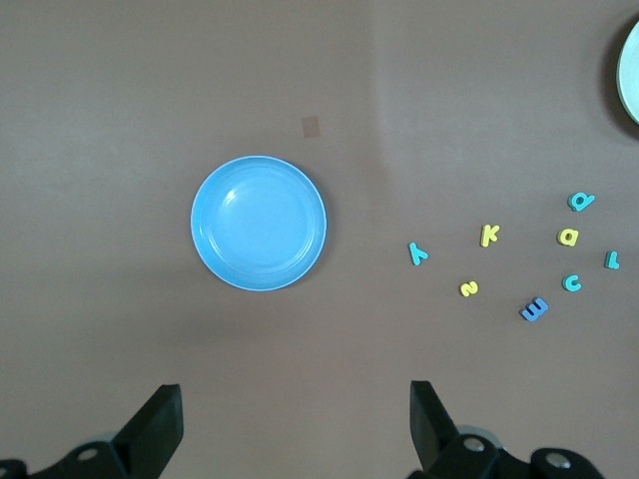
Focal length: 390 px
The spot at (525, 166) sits 56.9 cm from the camera.
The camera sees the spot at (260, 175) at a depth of 57.1 cm.
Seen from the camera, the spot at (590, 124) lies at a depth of 56.0 cm.
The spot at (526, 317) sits 59.5 cm from the camera.
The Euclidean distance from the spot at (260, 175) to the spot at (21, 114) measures 36.9 cm.
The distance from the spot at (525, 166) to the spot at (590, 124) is 10.9 cm.
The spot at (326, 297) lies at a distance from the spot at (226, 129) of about 29.6 cm.
